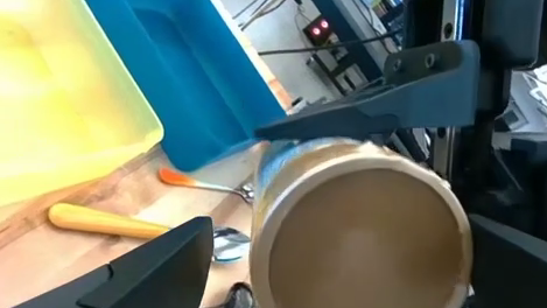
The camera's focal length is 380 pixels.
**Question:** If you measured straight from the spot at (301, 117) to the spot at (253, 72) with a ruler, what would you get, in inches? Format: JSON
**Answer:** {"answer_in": 16.8}

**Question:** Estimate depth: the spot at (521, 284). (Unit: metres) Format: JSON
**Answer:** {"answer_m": 0.076}

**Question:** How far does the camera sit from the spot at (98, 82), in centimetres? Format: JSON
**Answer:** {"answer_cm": 34.6}

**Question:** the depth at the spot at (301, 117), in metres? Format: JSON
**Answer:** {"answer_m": 0.135}

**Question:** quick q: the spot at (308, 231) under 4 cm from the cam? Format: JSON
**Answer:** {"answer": false}

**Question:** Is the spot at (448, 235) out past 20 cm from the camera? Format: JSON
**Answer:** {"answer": false}

